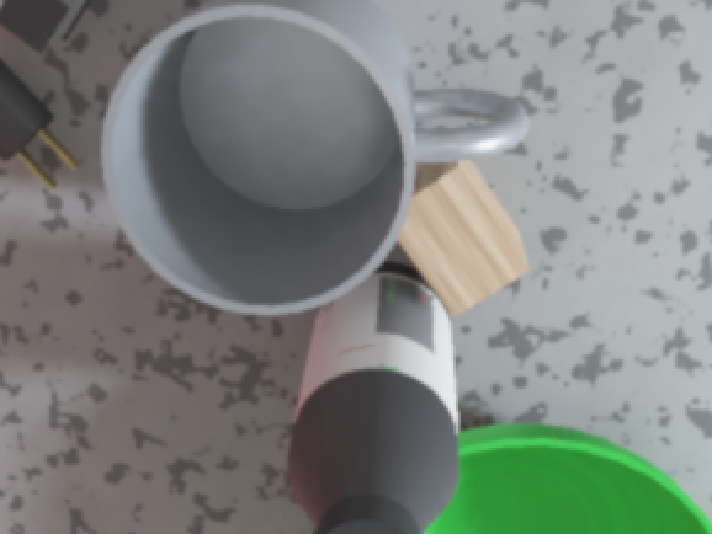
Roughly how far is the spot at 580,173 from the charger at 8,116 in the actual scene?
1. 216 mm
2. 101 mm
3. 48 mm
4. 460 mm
1
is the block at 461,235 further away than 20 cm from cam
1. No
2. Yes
2
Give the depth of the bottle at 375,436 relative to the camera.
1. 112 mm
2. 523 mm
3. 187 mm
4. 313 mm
4
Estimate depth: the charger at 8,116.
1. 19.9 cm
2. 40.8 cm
2
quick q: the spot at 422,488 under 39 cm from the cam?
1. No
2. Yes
2
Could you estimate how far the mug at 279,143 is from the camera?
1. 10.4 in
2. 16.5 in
2
